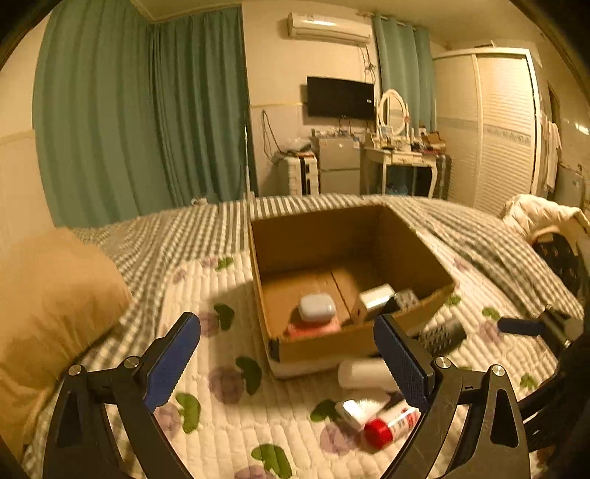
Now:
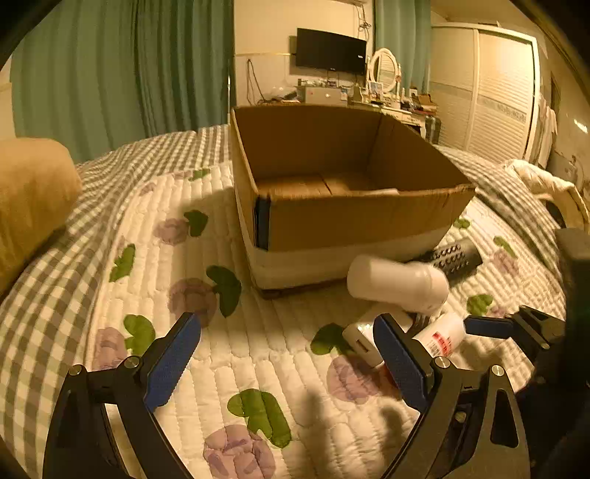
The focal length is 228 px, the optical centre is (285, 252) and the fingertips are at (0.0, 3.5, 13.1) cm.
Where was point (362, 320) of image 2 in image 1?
[350, 397]
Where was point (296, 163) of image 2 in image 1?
[307, 259]
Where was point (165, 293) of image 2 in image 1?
[205, 376]
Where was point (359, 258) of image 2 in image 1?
[346, 361]
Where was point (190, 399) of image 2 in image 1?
[226, 448]
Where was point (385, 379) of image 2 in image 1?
[364, 438]
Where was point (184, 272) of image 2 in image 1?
[218, 361]
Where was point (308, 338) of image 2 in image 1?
[309, 410]
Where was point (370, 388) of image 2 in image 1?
[351, 445]
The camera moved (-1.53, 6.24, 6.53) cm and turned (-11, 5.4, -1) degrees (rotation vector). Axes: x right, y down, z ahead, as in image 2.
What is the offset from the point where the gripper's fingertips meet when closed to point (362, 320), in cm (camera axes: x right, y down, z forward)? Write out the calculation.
Same point in image 1: (350, 397)
Lens distortion: too large to triangulate
Depth ~ 16.2 cm
Right of the camera ~ 5.9 cm
Down from the camera ~ 5.2 cm
Offset = (right, down, depth) - fingertips = (5.9, 5.2, 16.2) - (0.0, 3.5, 13.1) = (5.9, 1.7, 3.1) cm
If I closed now, would that point be between the fingertips? no
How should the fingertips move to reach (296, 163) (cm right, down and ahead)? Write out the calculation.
Same point in image 1: (307, 259)
Lens distortion: too large to triangulate
Depth ~ 29.8 cm
Right of the camera ~ 1.4 cm
Down from the camera ~ -12.4 cm
Offset = (right, down, depth) - fingertips = (1.4, -12.4, 29.8) - (0.0, 3.5, 13.1) = (1.4, -15.9, 16.7) cm
If I closed now, would that point be between the fingertips? no
